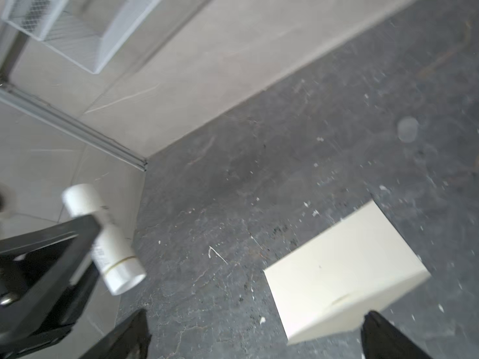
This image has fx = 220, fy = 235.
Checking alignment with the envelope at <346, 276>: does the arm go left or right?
Right!
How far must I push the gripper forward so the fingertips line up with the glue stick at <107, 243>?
Around 3.0 in forward.
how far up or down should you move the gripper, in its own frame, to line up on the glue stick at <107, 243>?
The gripper should go 0.8 in down.
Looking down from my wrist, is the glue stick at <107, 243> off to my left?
yep
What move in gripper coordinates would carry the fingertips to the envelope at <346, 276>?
The gripper should go 5.5 in right, 6.4 in down and 7.0 in forward.
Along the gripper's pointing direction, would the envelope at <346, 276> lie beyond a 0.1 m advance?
yep
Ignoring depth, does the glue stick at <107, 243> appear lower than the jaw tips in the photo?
Nope.
